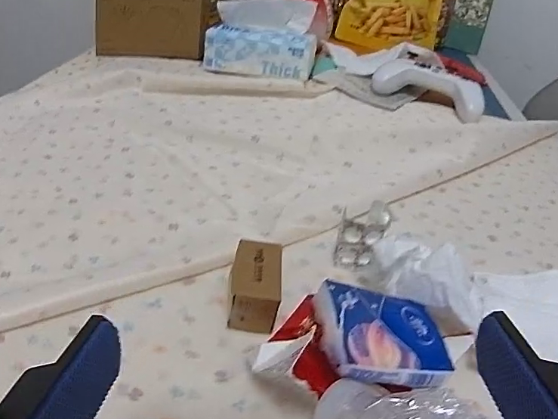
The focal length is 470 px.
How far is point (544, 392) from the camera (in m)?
0.07
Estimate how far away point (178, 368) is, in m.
0.23
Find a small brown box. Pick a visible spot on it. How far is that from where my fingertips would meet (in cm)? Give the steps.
Where the fingertips would meet: pixel (294, 312), depth ~ 13.1 cm
Small brown box: pixel (256, 285), depth ~ 25.0 cm
Forward = object depth - fingertip depth = 25.0 - 13.1 = 11.9 cm
Right of the fingertips ~ -2.1 cm
Down from the fingertips ~ 1.7 cm
Total distance = sqrt(forward**2 + right**2 + down**2) = sqrt(11.9**2 + (-2.1)**2 + 1.7**2) = 12.2 cm
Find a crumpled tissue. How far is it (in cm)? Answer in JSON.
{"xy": [428, 270], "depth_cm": 25.7}
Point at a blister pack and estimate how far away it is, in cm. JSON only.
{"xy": [360, 232], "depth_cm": 29.9}
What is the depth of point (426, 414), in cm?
17.6
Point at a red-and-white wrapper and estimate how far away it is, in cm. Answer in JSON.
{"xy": [292, 349], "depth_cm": 22.5}
